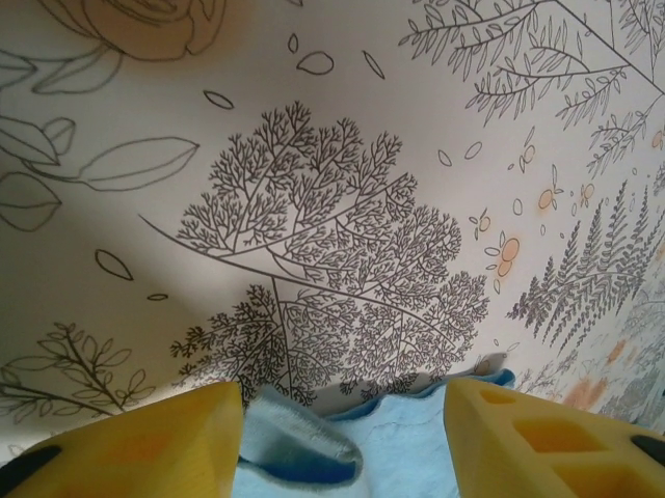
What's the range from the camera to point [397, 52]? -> Point [397, 52] sits about 9.4 cm away.
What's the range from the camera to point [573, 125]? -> Point [573, 125] sits about 14.7 cm away.
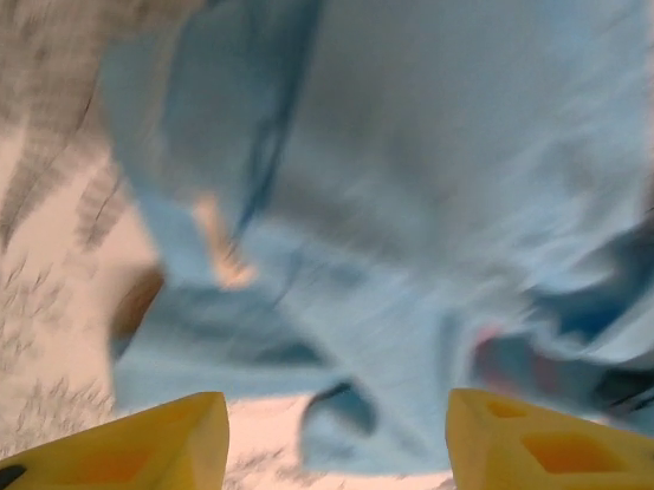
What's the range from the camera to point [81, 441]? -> Point [81, 441] sits about 7.1 cm away.
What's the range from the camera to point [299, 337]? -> Point [299, 337] sits about 15.6 cm away.
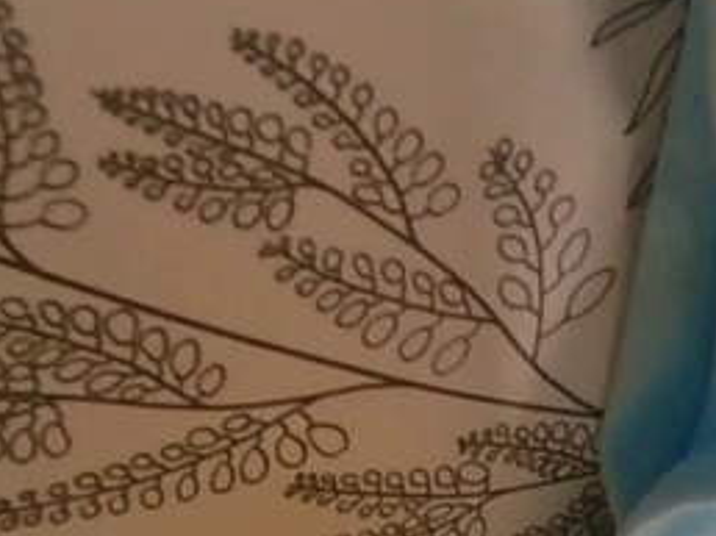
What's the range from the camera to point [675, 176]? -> Point [675, 176] sits about 7.8 cm away.
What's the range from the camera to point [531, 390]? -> Point [531, 390] sits about 8.3 cm away.
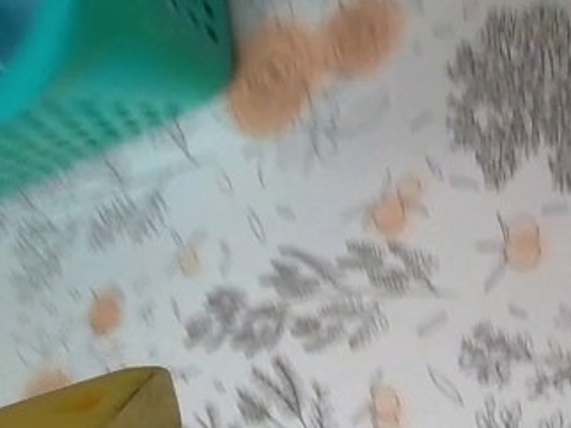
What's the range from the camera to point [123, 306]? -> Point [123, 306] sits about 30.1 cm away.
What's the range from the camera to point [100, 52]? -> Point [100, 52] sits about 19.9 cm away.
